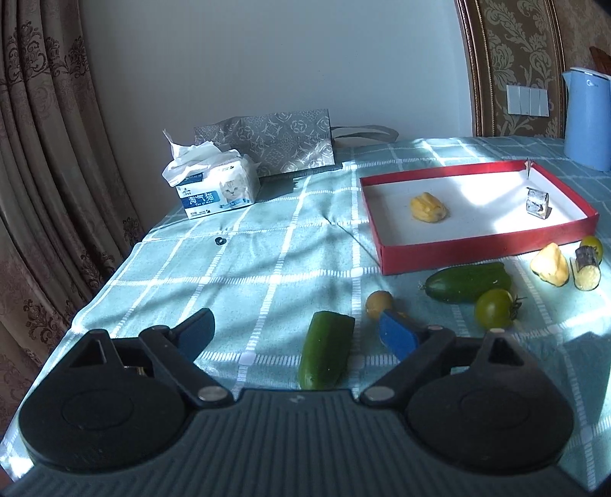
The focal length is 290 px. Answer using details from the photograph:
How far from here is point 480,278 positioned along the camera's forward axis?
19.8 centimetres

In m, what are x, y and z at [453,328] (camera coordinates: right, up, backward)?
(0.126, -0.069, -0.196)

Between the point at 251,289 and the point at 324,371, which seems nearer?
the point at 324,371

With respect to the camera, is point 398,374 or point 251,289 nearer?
point 398,374

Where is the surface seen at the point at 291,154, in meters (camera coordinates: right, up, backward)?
(-0.008, 0.175, -0.548)

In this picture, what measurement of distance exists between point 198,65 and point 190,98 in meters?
0.115

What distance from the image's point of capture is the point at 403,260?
0.254m

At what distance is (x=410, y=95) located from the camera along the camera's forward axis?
27.60 inches

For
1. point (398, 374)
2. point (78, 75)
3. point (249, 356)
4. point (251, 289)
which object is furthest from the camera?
point (78, 75)

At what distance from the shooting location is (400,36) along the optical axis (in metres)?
0.609

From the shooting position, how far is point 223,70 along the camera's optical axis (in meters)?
0.737

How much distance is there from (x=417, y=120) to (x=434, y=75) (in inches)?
6.06

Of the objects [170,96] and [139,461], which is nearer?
[139,461]

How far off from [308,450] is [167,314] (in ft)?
0.941

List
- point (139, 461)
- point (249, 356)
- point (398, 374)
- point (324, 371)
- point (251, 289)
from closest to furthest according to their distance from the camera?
point (139, 461)
point (398, 374)
point (324, 371)
point (249, 356)
point (251, 289)

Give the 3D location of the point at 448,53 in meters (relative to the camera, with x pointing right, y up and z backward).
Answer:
(0.441, 0.547, -0.603)

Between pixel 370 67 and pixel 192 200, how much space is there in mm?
612

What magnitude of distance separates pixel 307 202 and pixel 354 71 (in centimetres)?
51.5

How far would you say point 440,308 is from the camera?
216 millimetres

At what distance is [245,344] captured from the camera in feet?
0.769

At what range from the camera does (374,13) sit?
22.95 inches

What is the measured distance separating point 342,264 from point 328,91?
63.6cm

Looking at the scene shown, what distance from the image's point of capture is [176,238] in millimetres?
440
